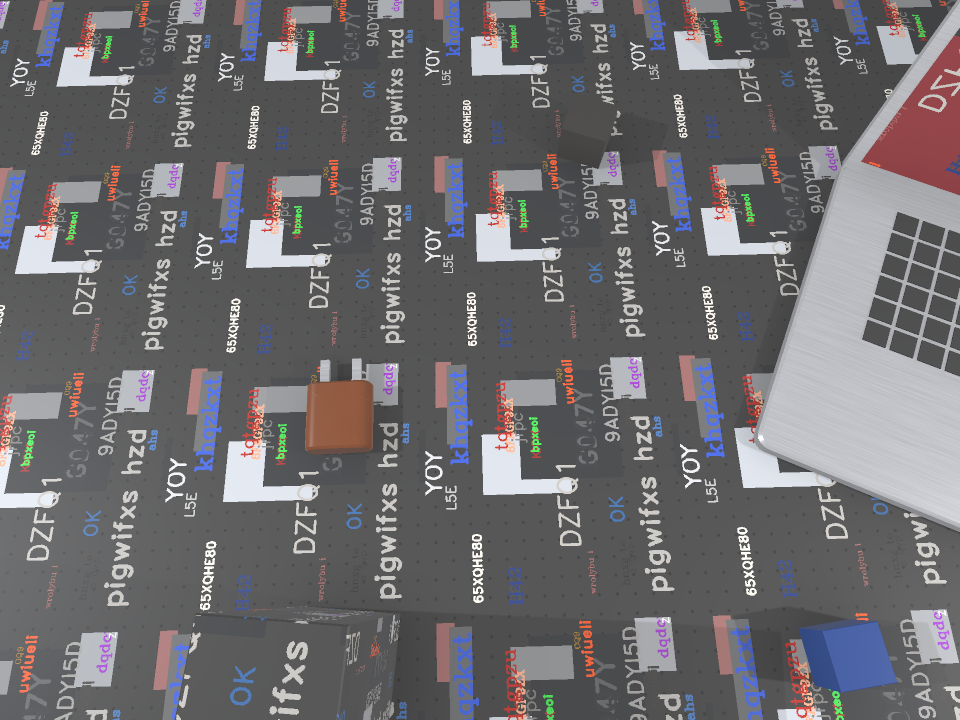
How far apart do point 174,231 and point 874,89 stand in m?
0.575

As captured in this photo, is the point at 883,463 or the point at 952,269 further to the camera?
the point at 952,269

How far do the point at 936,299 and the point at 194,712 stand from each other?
519mm

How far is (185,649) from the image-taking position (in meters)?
0.421

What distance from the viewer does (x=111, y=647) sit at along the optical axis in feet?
1.384

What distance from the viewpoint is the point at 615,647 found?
420 millimetres

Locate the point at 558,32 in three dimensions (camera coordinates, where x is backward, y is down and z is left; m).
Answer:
(-0.579, -0.281, -0.067)

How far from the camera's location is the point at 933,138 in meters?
0.475

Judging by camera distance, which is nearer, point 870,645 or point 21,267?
point 870,645

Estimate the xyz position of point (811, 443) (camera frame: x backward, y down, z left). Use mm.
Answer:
(-449, 55, -220)

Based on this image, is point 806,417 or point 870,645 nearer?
point 870,645

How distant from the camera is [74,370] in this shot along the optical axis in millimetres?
482

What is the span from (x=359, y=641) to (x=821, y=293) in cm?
39.2

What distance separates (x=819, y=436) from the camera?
45.0cm

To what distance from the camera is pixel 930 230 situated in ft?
1.637

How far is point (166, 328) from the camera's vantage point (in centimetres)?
49.2

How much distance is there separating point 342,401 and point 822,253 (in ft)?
1.185
